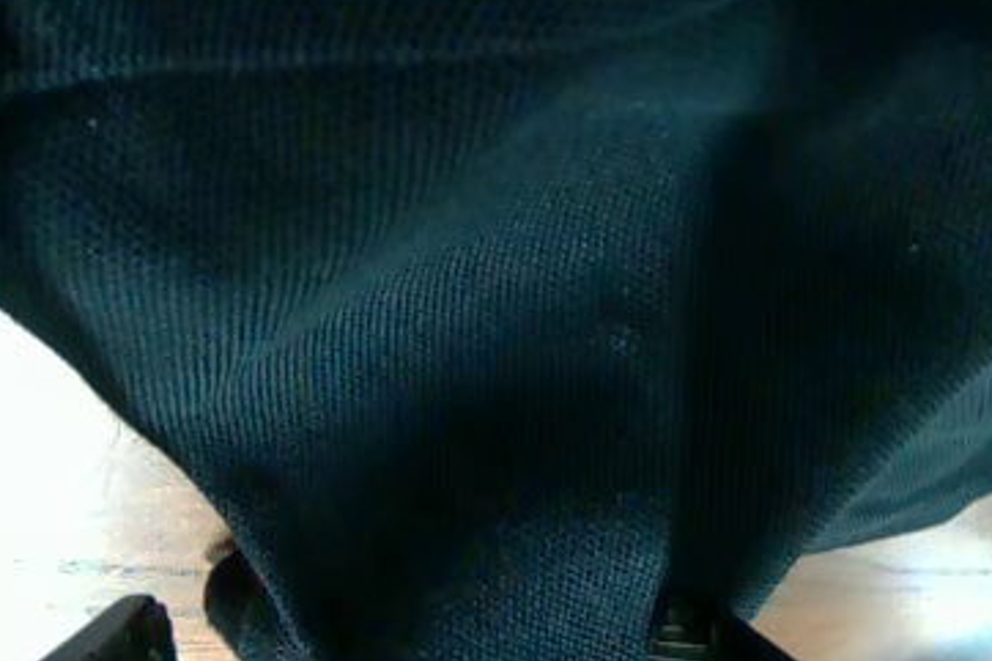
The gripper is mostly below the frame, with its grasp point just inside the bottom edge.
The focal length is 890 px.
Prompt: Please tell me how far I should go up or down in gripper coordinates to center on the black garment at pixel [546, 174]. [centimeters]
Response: Up by 4.7 centimetres.

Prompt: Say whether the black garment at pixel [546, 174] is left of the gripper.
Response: No.

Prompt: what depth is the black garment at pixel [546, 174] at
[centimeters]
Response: 8.7 centimetres.

